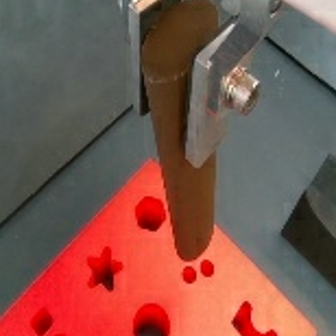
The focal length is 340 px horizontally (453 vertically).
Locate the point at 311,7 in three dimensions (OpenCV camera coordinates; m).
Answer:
(0.029, -0.024, 0.071)

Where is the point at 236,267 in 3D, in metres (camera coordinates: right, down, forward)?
(0.072, 0.078, 0.358)

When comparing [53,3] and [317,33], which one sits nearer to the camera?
[53,3]

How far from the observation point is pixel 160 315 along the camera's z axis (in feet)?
1.120

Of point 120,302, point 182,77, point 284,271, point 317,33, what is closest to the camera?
point 182,77

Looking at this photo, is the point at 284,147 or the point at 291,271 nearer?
the point at 291,271

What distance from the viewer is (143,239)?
364mm

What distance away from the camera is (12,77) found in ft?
1.323

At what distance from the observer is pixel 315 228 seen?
1.288ft

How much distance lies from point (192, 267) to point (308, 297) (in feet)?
0.503

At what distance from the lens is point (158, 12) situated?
0.435 ft

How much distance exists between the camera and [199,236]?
8.45 inches

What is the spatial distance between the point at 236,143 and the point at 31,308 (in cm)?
32.1

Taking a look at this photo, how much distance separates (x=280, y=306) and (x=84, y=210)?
24.5 cm

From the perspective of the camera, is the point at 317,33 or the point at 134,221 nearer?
the point at 134,221

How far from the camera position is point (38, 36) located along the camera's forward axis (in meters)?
0.420

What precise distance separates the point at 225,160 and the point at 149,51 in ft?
1.219

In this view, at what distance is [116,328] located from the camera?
1.047 ft

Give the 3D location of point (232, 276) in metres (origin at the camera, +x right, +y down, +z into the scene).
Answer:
(0.067, 0.084, 0.354)

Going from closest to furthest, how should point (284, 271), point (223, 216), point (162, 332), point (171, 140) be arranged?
1. point (171, 140)
2. point (162, 332)
3. point (284, 271)
4. point (223, 216)

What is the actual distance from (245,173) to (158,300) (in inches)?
8.15

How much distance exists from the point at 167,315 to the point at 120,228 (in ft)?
0.281

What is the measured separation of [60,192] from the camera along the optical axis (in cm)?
43.8
